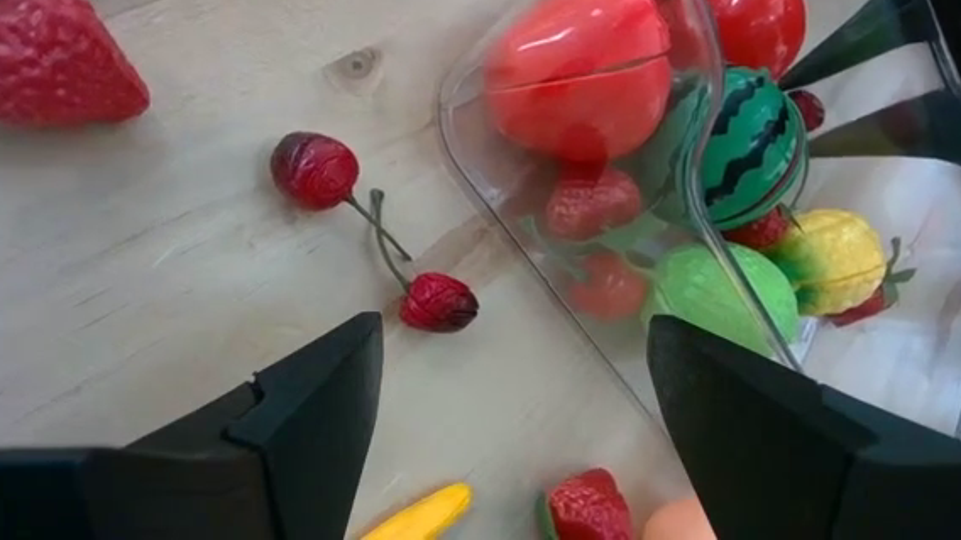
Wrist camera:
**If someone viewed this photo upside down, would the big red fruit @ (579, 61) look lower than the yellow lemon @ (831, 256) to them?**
yes

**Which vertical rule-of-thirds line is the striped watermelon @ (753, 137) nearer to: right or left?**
right

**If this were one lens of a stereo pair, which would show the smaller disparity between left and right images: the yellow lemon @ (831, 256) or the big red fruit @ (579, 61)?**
the yellow lemon

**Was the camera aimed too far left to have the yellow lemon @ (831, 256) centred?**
yes

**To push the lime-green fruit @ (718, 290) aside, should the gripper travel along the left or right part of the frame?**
right

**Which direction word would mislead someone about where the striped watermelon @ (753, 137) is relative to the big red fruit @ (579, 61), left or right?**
left

